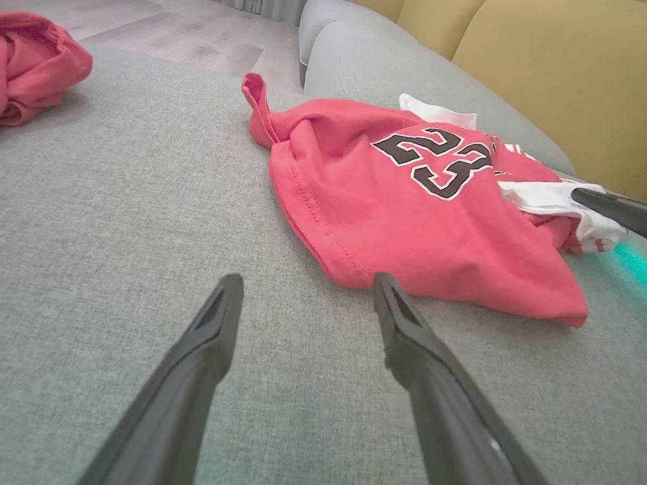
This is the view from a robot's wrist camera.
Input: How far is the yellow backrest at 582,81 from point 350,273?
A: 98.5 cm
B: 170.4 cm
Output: A: 98.5 cm
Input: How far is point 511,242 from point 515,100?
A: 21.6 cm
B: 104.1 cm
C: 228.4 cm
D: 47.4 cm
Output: B: 104.1 cm
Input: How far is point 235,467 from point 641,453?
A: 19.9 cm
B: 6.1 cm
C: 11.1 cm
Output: A: 19.9 cm
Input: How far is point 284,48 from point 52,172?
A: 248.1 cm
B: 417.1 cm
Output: A: 248.1 cm
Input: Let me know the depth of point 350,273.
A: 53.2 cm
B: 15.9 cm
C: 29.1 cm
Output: B: 15.9 cm
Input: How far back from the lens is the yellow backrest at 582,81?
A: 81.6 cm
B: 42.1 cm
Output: A: 81.6 cm
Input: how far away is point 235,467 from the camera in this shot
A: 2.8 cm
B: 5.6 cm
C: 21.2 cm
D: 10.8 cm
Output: D: 10.8 cm
